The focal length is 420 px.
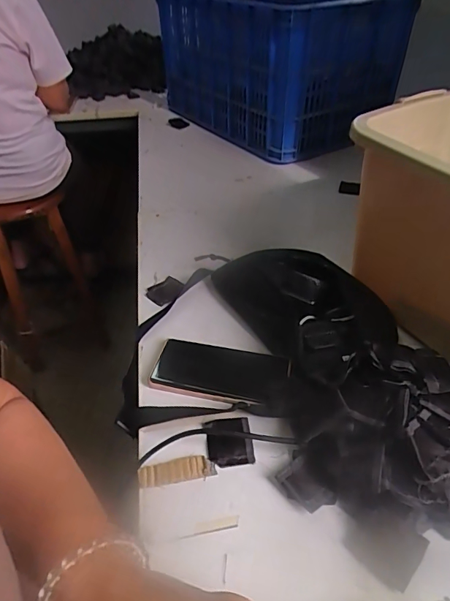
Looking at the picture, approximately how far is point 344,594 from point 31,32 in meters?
1.25

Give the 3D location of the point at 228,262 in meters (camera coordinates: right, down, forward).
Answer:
(0.005, -0.060, 0.651)

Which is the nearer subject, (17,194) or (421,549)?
(421,549)

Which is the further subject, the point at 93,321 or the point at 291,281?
the point at 93,321

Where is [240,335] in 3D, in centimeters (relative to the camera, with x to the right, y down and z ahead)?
(2.1, 4.7, 56.0)

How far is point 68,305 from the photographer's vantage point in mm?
1775

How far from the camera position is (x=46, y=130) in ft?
3.86

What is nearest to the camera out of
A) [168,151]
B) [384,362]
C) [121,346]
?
[384,362]

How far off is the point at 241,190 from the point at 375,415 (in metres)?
0.66

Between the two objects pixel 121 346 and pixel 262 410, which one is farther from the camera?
pixel 121 346

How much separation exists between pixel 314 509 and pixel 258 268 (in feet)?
1.07

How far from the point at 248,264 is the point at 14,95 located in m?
0.84

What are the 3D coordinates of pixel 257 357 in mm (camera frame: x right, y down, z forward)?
(41, 71, 527)

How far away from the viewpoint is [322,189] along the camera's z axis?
92.5 centimetres

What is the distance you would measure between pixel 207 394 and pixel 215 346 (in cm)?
7.5

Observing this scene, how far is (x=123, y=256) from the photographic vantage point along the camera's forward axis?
156.5cm

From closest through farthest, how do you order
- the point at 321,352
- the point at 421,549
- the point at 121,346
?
the point at 421,549 < the point at 321,352 < the point at 121,346

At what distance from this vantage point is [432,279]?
1.640 feet

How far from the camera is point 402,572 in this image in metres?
0.34

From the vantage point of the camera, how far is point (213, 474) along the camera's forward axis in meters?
0.42

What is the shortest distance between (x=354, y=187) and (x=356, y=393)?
0.61m

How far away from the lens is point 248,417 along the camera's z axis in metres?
0.47

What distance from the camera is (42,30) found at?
1.04 m
